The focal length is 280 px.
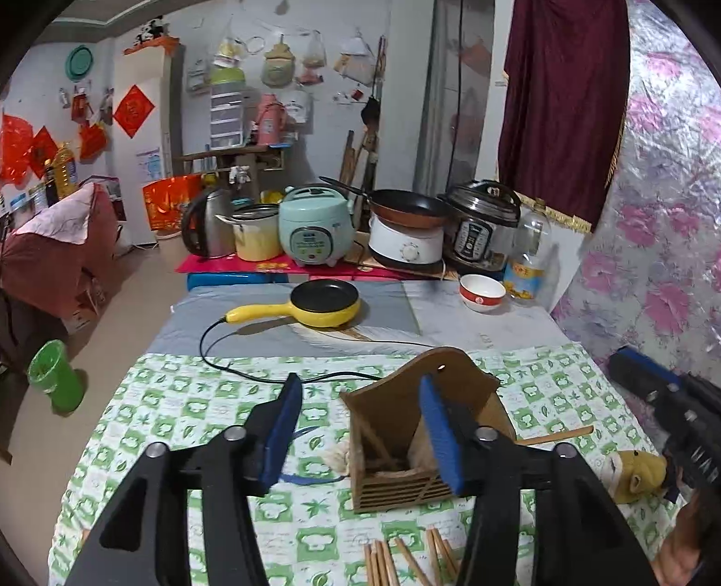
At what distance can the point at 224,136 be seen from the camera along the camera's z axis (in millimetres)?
1556

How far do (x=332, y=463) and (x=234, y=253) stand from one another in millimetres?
770

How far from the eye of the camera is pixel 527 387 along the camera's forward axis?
1.382 ft

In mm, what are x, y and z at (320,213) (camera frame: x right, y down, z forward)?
(-104, -206, 711)

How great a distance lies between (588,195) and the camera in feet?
1.554

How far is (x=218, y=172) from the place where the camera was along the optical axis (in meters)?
1.660

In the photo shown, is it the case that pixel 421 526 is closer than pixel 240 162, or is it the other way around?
pixel 421 526

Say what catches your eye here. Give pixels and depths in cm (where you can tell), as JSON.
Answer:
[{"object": "chopstick", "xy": [377, 444], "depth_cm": 22.3}, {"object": "black cord", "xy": [258, 379]}, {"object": "yellow cloth", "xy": [636, 468]}, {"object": "yellow electric pan", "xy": [324, 304], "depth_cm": 57.7}, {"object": "brown wooden utensil holder", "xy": [403, 437], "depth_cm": 25.3}, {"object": "green checked tablecloth", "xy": [177, 409], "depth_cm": 34.2}]

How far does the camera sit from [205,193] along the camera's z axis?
0.760m

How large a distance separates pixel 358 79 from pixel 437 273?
1837 mm

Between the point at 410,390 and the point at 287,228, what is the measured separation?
2.030ft

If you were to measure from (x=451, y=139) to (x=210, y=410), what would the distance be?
7.632 ft

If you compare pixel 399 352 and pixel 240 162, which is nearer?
pixel 399 352

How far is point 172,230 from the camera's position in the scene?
1.522 m

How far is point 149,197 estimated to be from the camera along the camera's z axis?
4.587 ft

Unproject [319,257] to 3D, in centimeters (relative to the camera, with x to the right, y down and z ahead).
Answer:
(-11.3, -9.6, 76.3)

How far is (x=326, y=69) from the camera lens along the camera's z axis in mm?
1646
